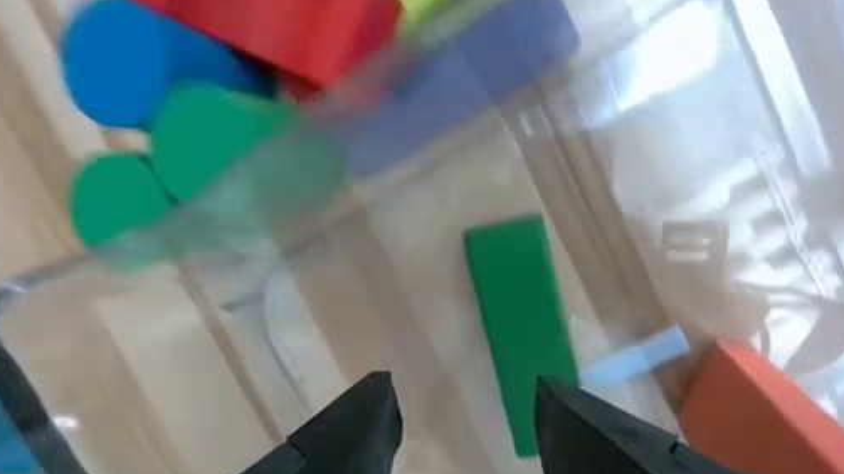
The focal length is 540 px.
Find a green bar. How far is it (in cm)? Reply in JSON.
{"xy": [522, 333], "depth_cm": 16.9}
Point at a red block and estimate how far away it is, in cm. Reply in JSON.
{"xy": [777, 424], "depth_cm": 11.1}
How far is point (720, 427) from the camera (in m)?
0.14
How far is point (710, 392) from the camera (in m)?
0.15
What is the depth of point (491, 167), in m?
0.17
